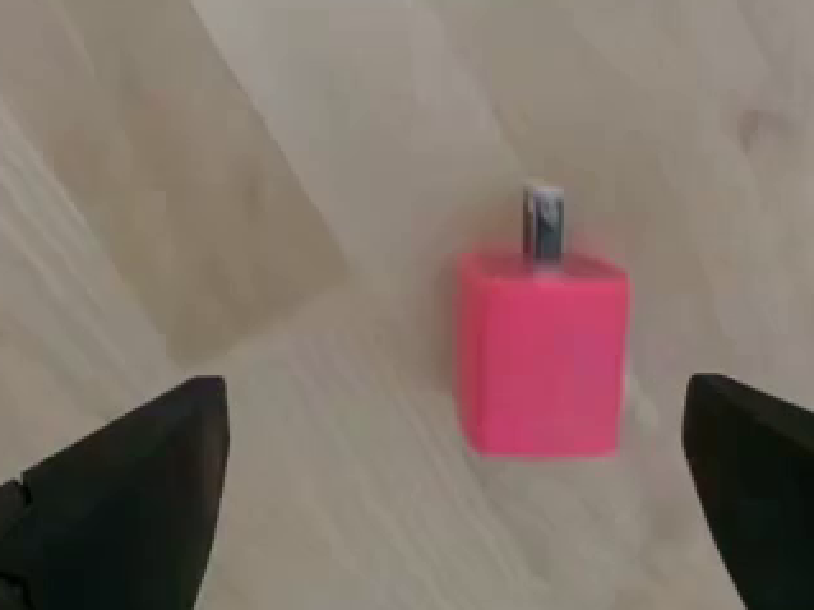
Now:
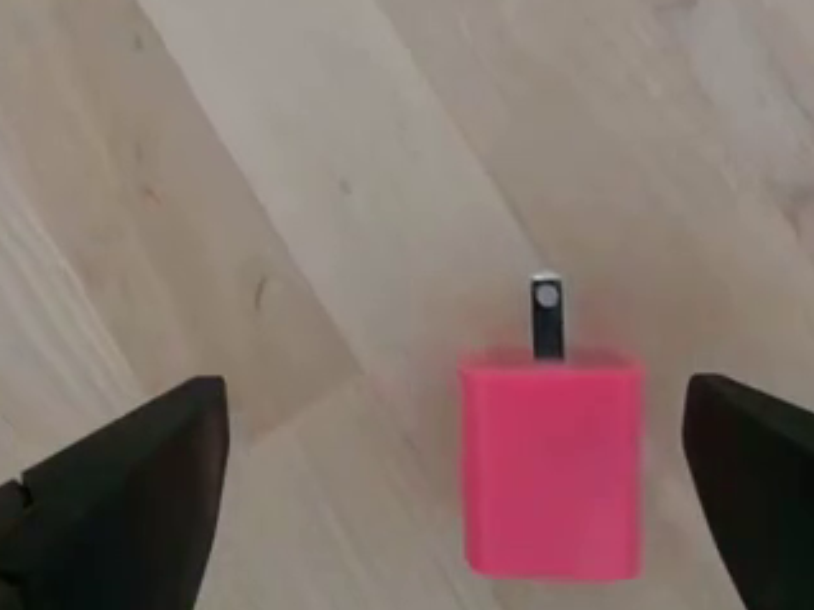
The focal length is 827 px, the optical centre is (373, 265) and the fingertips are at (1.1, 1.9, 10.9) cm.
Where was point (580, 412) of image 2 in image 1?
[576, 320]
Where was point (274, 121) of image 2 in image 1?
[269, 21]
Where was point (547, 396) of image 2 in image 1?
[548, 306]
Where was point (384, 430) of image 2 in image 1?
[373, 322]
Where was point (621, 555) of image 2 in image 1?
[605, 438]
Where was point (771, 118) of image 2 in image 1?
[736, 46]
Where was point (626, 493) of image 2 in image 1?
[611, 388]
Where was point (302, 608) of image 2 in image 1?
[294, 486]
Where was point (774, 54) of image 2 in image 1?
out of view
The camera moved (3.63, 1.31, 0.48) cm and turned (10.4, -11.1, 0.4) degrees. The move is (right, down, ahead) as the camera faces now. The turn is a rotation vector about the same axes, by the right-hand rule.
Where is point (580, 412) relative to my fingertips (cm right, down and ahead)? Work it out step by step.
Match in image 1: (576, 320)
Lens distortion: small
Without the rotation = (576, 320) rotated by (-10.4, 11.1, -0.4) degrees = (768, 482)
Disparity in x = 768 - 580 = 188 px
Pixels from centre = 768 - 373 = 395 px
Depth = (focal length * move right - pixels from centre * move ahead) / disparity = (827 * 3.63 - 395 * 0.48) / 188 = (3002.01 - 189.6) / 188 = 2812.41 / 188 = 15.0 cm
Right of the camera = (x - centre x) * depth / focal length = (580 - 373) * 15.0 / 827 = 3.8 cm
Down from the camera = (y - centre y) * depth / focal length = (412 - 265) * 15.0 / 827 = 2.7 cm
From the fingertips = (right, down, depth) - fingertips = (3.8, 2.7, 15.0) - (1.1, 1.9, 10.9) = (2.7, 0.8, 4.1) cm
Is that point where the fingertips would close? no
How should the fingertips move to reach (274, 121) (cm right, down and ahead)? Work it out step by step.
Match in image 1: (269, 21)
Lens distortion: small
Without the rotation = (269, 21) rotated by (-10.4, 11.1, -0.4) degrees = (430, 179)
Disparity in x = 430 - 274 = 156 px
Pixels from centre = 430 - 373 = 57 px
Depth = (focal length * move right - pixels from centre * move ahead) / disparity = (827 * 3.63 - 57 * 0.48) / 156 = (3002.01 - 27.36) / 156 = 2974.65 / 156 = 19.1 cm
Right of the camera = (x - centre x) * depth / focal length = (274 - 373) * 19.1 / 827 = -2.3 cm
Down from the camera = (y - centre y) * depth / focal length = (121 - 265) * 19.1 / 827 = -3.3 cm
From the fingertips = (right, down, depth) - fingertips = (-2.3, -3.3, 19.1) - (1.1, 1.9, 10.9) = (-3.4, -5.2, 8.2) cm
Is that point where the fingertips would close? no
